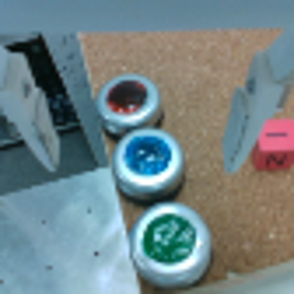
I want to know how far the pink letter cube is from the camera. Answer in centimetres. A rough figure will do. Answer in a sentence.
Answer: The camera depth at the pink letter cube is 33 cm.
